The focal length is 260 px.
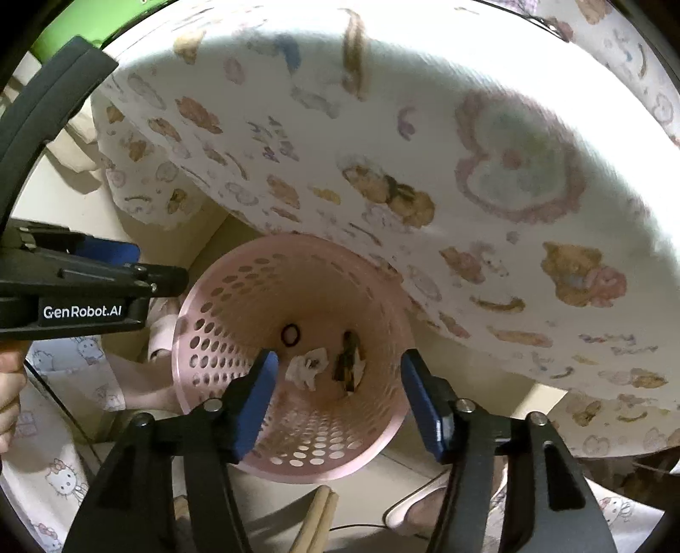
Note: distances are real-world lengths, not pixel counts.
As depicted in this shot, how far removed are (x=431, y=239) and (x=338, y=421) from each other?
11.50 inches

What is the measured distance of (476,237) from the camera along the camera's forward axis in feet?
0.25

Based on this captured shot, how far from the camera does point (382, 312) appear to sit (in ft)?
0.84

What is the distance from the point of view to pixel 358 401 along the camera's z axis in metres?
0.35

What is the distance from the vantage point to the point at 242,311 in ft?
1.06

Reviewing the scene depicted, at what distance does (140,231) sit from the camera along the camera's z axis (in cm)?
31.7

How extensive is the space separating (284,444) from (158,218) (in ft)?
1.06

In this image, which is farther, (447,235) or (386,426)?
(386,426)

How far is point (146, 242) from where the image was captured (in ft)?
1.12

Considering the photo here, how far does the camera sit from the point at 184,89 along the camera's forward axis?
7.0 cm

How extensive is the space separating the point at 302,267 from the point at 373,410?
0.18m

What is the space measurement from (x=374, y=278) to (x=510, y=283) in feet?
0.51

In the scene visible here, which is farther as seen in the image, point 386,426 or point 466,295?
point 386,426

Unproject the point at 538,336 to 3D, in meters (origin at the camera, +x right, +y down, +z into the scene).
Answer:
(0.098, 0.025, 0.100)

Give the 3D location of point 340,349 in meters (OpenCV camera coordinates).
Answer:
(0.002, 0.102, 0.417)

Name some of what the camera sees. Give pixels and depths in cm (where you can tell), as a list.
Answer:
- wooden stick [313,523]
- black ring [290,335]
- pink perforated basket [199,340]: 26.3 cm
- black coffee sachet [349,361]: 41.0 cm

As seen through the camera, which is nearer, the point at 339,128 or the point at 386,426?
the point at 339,128

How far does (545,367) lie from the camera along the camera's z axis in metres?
0.13
